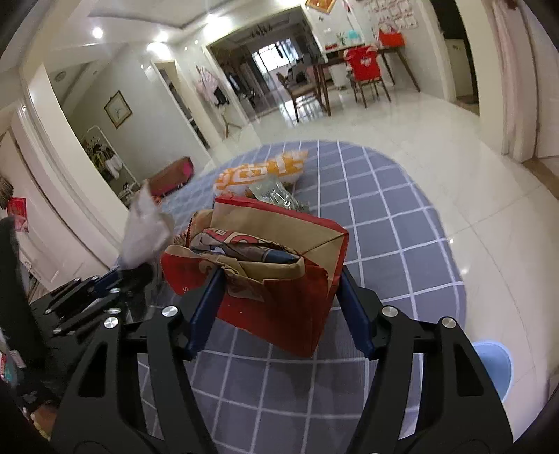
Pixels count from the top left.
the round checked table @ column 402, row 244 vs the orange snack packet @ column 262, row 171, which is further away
The orange snack packet

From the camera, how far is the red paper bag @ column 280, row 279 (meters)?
Around 0.094 meters

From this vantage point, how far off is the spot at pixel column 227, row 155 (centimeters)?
Around 309.4 centimeters

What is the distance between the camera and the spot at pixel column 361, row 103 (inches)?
Around 98.0 inches

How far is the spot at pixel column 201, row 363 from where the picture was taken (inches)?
Around 5.6 inches

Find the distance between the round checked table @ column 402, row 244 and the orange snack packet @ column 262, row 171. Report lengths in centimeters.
Around 17.5 centimeters

